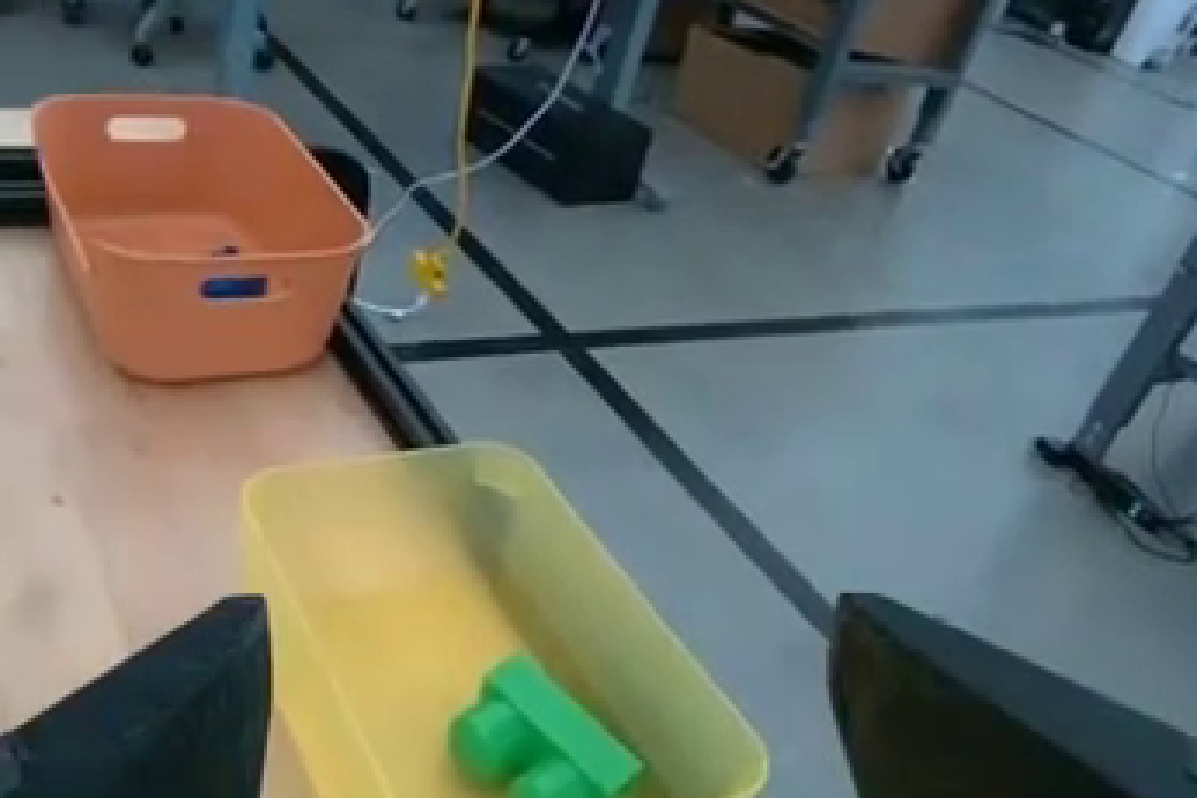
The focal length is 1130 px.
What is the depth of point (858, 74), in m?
3.289
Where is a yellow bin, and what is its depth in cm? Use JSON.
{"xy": [428, 563], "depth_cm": 47.9}
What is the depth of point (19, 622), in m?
0.423
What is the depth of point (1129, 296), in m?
3.280
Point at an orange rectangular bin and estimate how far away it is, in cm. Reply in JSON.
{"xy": [192, 182], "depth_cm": 69.2}
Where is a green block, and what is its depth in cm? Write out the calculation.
Pixel: (539, 751)
Endpoints: (507, 793), (585, 709)
Size in the image = sqrt((585 - 507)^2 + (793 - 709)^2) = 115 px
Actual size ≈ 4.0 cm
Distance = focal length * actual size / size in the image = 1130 * 4.0 / 115 = 39.3 cm
